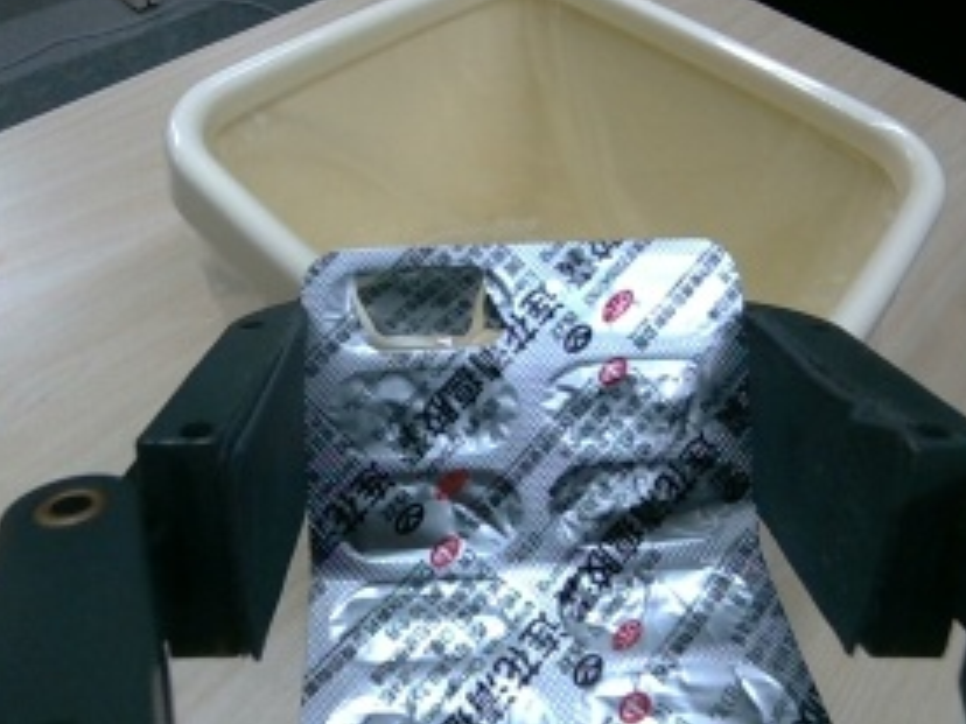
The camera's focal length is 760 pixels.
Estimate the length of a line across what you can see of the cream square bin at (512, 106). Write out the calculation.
Real span ≈ 19.2 cm
Edges: (174, 115), (935, 161)
Apparent span = sqrt((935 - 174)^2 + (161 - 115)^2) = 762 px
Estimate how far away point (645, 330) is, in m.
0.097
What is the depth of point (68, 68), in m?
1.532
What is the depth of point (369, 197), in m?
0.258
